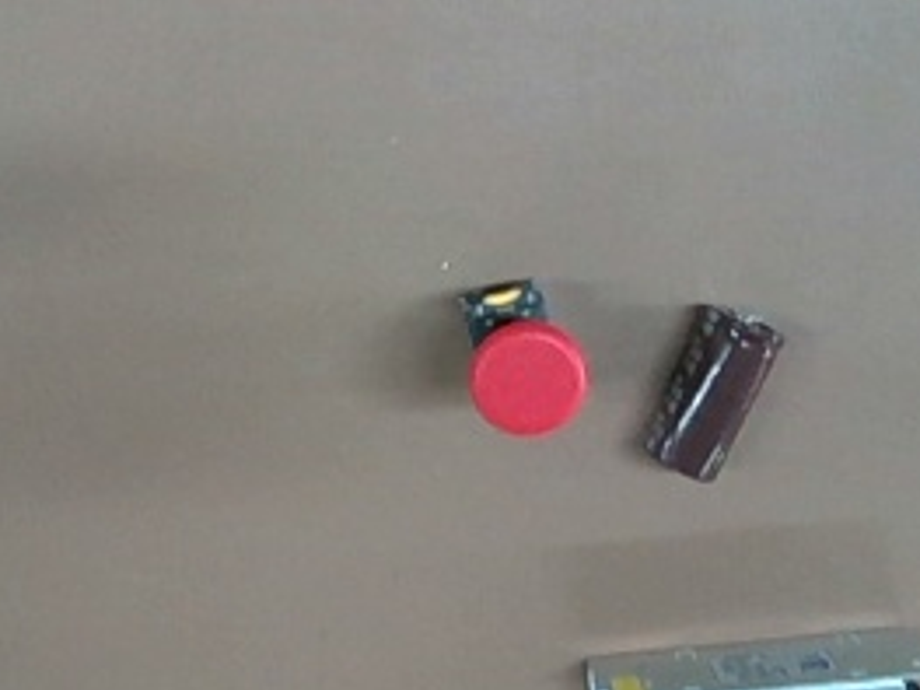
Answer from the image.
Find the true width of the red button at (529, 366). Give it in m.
~0.035 m
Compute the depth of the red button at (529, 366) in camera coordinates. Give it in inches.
~17.0 in
